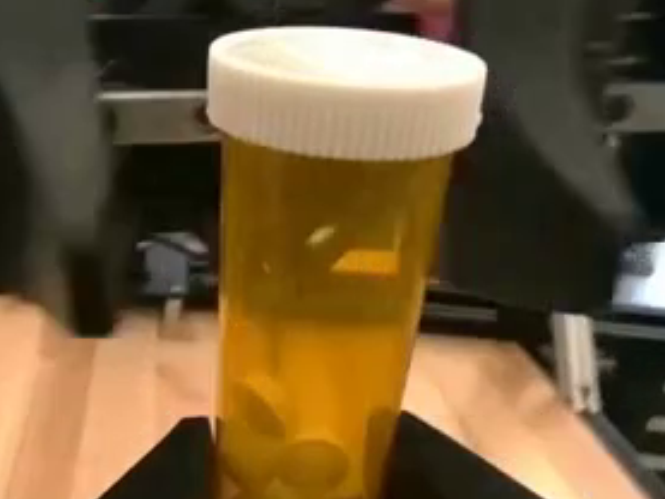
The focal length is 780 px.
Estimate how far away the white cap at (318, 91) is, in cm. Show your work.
True size ≈ 2.4 cm
Endpoints: (207, 84), (480, 102)
Apparent size = √((480 - 207)² + (102 - 84)²) = 274 px
Distance = focal length · true size / apparent size = 780 · 2.4 / 274 = 6.8 cm
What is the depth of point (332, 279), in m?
0.07
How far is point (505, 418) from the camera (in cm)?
57.2
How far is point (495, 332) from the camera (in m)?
0.69
